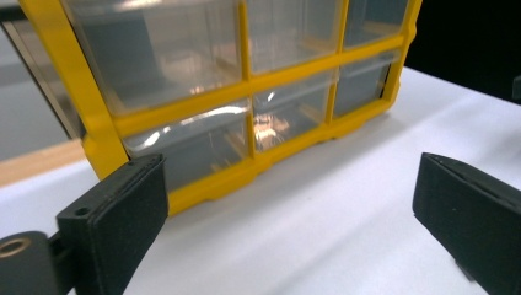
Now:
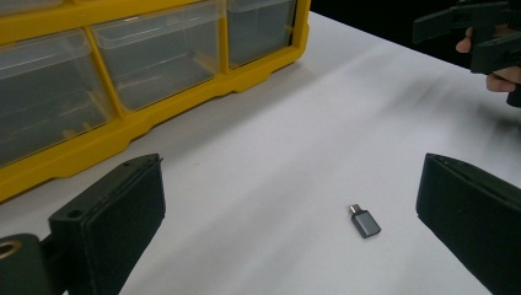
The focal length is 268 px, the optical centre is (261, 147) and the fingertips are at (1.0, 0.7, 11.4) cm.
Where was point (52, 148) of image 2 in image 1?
[207, 178]
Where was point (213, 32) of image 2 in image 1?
[324, 92]
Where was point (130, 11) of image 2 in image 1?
[278, 83]
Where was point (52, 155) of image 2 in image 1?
[207, 183]
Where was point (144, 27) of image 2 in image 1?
[284, 93]
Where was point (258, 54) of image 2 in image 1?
[354, 107]
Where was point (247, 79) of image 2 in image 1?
[345, 128]
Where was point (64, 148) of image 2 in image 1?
[214, 178]
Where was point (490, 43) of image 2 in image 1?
out of view
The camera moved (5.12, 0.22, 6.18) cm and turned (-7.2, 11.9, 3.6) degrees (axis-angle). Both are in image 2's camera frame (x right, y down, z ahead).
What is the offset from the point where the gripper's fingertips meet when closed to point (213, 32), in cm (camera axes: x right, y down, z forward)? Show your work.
In image 1: (324, 92)
Lens distortion: small
With the camera's turn undone = (324, 92) rotated by (7.2, -11.9, -3.6) degrees = (264, 55)
Disparity in x = 264 - 213 = 51 px
Pixels from centre = 264 - 261 = 3 px
Depth = (focal length * move right - pixels from centre * move ahead) / disparity = (268 * 5.12 - 3 * 6.18) / 51 = (1372.16 - 18.54) / 51 = 1353.62 / 51 = 26.5 cm
Right of the camera = (x - centre x) * depth / focal length = (213 - 261) * 26.5 / 268 = -4.7 cm
Down from the camera = (y - centre y) * depth / focal length = (32 - 147) * 26.5 / 268 = -11.4 cm
Offset = (right, down, depth) - fingertips = (-4.7, -11.4, 26.5) - (1.0, 0.7, 11.4) = (-5.7, -12.1, 15.1) cm
Between the fingers? no
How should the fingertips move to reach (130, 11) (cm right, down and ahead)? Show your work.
In image 1: (278, 83)
Lens distortion: small
With the camera's turn undone = (278, 83) rotated by (7.2, -11.9, -3.6) degrees = (216, 46)
Disparity in x = 216 - 130 = 86 px
Pixels from centre = 216 - 261 = -45 px
Depth = (focal length * move right - pixels from centre * move ahead) / disparity = (268 * 5.12 - (-45) * 6.18) / 86 = (1372.16 - (-278.1)) / 86 = 1650.26 / 86 = 19.2 cm
Right of the camera: about -9.5 cm
Down from the camera: about -9.9 cm
Offset = (right, down, depth) - fingertips = (-9.5, -9.9, 19.2) - (1.0, 0.7, 11.4) = (-10.5, -10.6, 7.8) cm
Between the fingers? no
